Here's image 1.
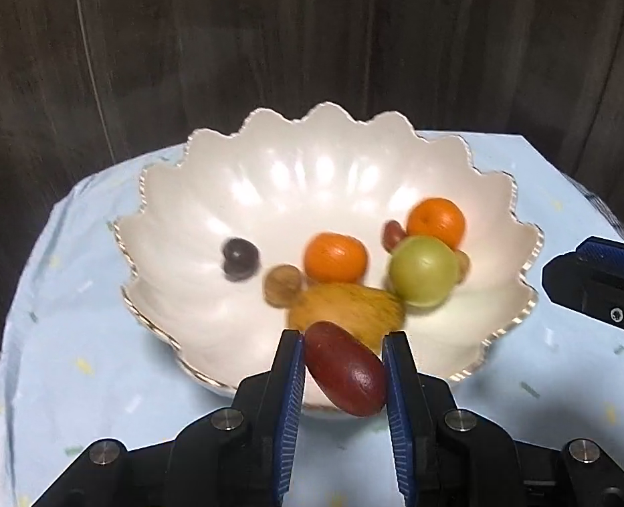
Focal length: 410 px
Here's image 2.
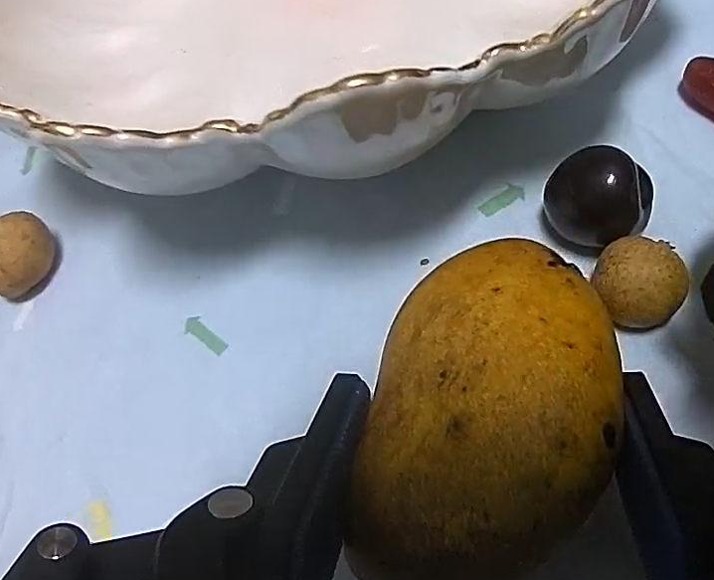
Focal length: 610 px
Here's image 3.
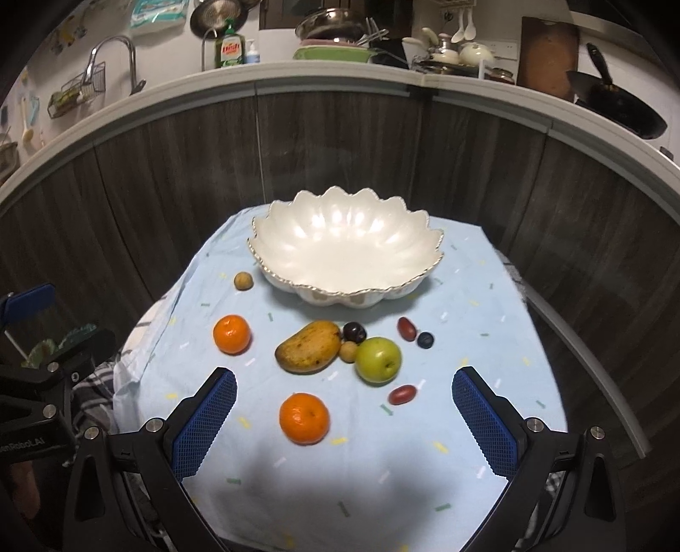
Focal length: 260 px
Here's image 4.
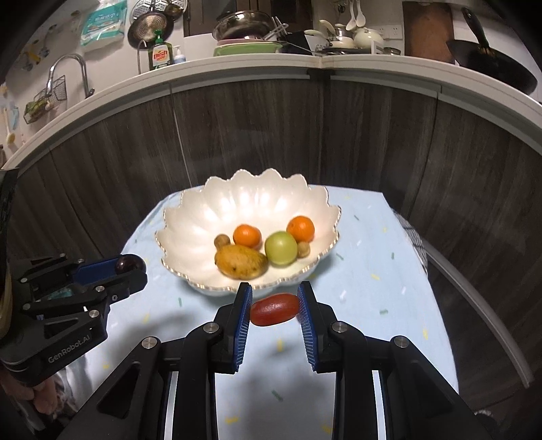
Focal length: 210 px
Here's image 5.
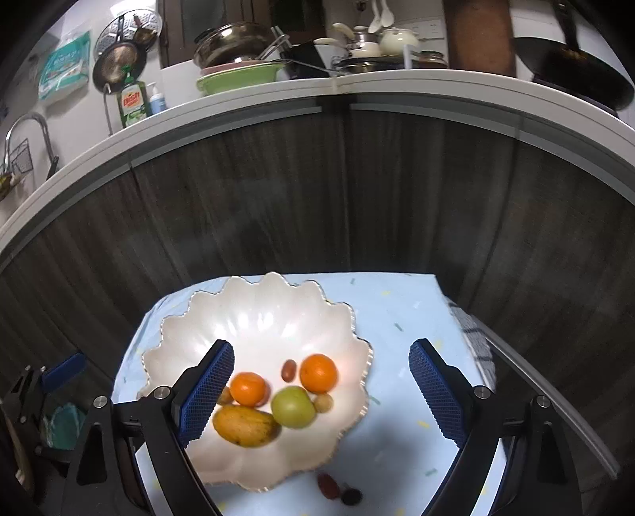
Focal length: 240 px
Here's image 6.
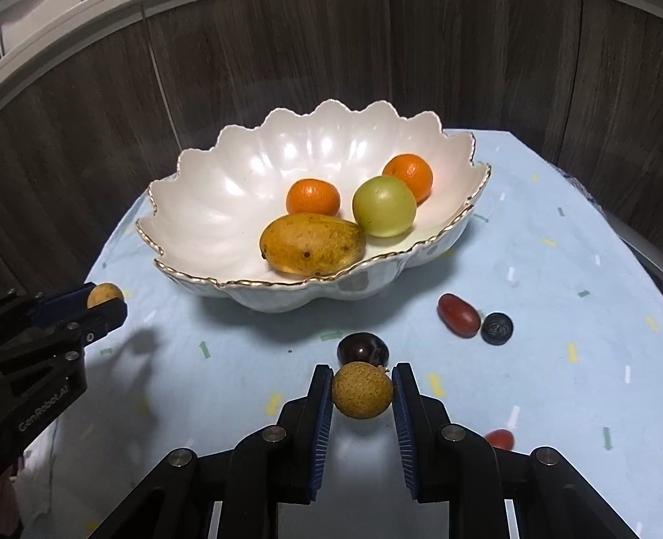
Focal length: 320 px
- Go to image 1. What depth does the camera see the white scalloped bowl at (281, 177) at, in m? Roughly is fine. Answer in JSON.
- {"answer_m": 0.36}
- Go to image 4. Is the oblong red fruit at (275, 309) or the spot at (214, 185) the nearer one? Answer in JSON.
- {"answer": "oblong red fruit at (275, 309)"}
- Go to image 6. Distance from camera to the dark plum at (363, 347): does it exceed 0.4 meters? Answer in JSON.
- {"answer": false}
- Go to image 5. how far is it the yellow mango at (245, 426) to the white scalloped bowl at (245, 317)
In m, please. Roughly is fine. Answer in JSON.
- {"answer_m": 0.17}
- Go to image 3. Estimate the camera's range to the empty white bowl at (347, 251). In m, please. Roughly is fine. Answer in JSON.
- {"answer_m": 0.43}
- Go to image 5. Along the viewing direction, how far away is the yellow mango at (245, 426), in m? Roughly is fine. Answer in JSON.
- {"answer_m": 0.21}
